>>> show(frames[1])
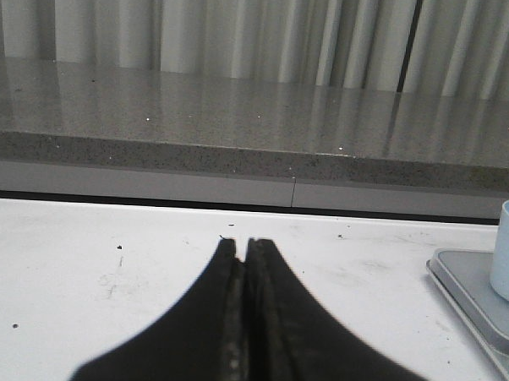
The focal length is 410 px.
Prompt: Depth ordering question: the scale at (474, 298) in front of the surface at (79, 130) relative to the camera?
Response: Yes.

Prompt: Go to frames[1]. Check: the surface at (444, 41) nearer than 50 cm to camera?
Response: No.

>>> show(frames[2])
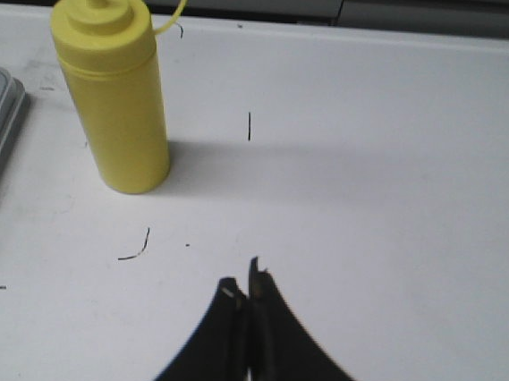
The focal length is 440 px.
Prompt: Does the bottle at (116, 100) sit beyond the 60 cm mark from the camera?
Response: No.

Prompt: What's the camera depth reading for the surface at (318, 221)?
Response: 39.3 cm.

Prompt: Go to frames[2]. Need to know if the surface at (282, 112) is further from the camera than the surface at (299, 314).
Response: Yes.

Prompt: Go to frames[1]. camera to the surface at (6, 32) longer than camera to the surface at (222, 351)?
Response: Yes.

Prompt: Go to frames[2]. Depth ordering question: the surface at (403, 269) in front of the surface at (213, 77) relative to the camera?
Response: Yes.

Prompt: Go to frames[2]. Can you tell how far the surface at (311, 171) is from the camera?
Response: 42.3 cm.

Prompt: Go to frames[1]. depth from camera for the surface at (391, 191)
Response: 61.1 cm.

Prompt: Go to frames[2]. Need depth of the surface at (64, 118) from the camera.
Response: 42.7 cm.

